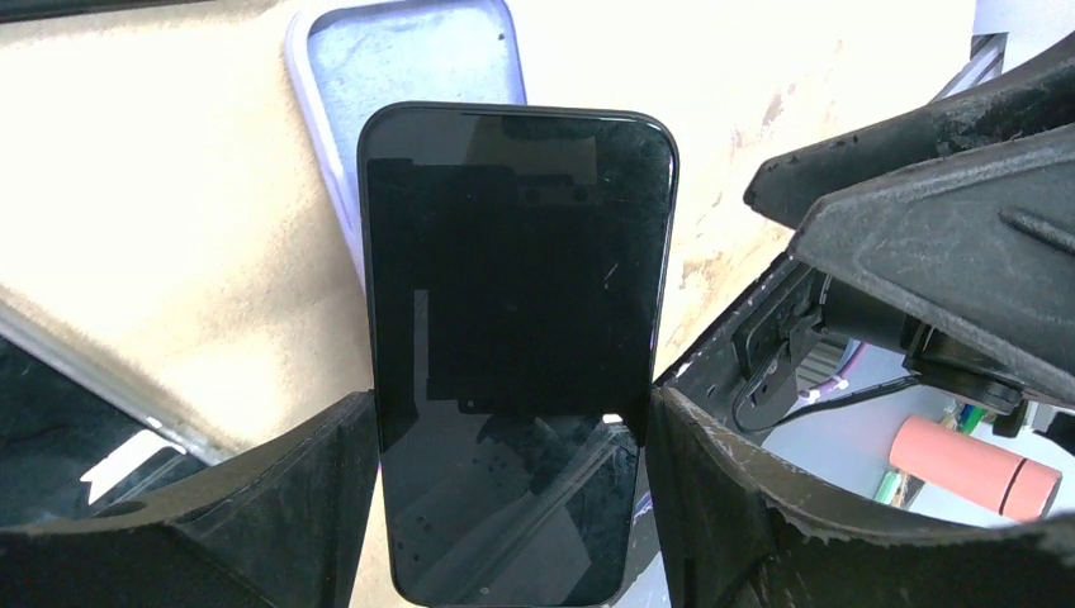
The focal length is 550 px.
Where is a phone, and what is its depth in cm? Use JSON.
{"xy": [516, 199], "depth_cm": 12.2}
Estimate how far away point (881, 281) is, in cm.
10.6
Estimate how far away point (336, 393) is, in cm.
18.9
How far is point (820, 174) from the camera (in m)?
0.139
